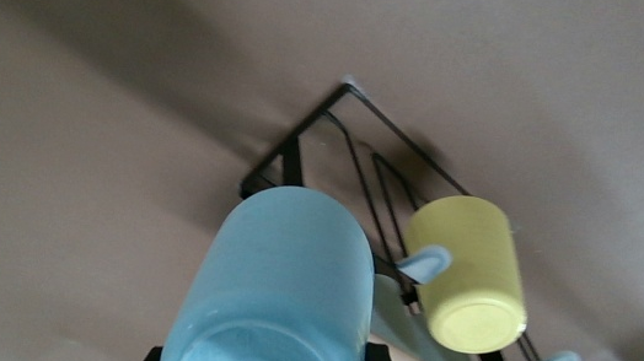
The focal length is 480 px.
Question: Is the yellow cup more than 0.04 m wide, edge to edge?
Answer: Yes

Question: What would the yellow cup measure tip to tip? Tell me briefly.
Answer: I make the yellow cup about 0.104 m.

